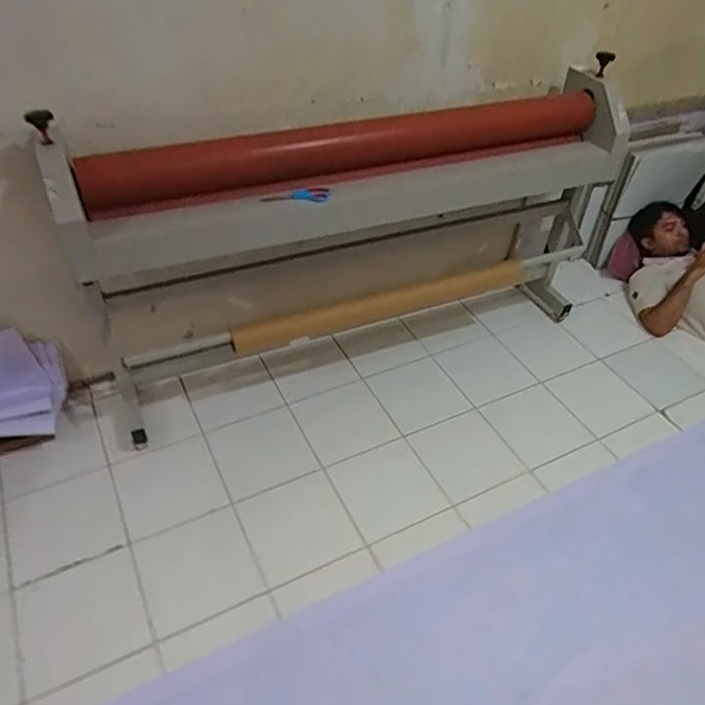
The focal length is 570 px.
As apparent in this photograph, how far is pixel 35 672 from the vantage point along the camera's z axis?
136.9cm

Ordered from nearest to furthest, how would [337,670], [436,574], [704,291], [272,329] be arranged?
[337,670] < [436,574] < [272,329] < [704,291]

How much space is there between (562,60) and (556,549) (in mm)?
1701

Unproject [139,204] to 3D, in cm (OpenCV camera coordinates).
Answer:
(-54.8, -38.0, 148.8)

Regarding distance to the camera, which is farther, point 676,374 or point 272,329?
point 676,374

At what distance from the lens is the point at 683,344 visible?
7.591ft

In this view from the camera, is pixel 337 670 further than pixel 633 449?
No

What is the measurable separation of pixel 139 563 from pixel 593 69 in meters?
2.099

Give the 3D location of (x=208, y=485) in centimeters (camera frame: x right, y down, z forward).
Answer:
(-45.1, 41.8, 178.4)

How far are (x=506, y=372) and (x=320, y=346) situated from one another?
73.1 cm

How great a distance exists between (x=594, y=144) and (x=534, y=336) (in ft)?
2.615

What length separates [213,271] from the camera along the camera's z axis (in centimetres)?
171.6

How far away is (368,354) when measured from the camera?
7.560 ft

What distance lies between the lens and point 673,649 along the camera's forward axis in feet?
4.990

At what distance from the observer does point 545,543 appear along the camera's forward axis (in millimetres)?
1712

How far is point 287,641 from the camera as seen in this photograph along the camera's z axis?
4.469ft

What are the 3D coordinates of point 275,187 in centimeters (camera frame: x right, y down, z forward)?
(-21.8, -46.8, 164.6)

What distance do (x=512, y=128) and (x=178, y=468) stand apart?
153.3cm

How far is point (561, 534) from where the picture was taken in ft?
5.617

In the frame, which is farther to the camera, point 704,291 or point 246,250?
point 704,291

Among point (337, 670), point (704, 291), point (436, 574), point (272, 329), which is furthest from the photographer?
point (704, 291)

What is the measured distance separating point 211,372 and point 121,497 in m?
0.559

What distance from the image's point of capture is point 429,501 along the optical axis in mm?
1765
